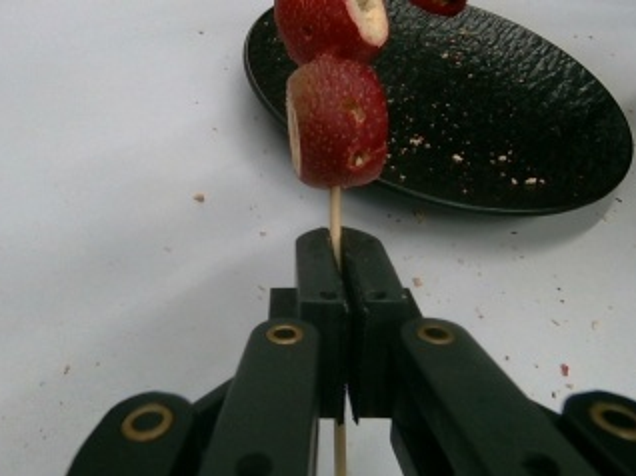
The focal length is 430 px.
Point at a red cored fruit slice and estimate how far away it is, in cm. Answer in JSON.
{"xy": [335, 93], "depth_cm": 8.2}
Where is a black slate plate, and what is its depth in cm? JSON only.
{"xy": [513, 135], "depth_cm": 22.9}
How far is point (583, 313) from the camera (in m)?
0.173
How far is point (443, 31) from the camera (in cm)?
28.8
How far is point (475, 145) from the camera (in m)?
0.219
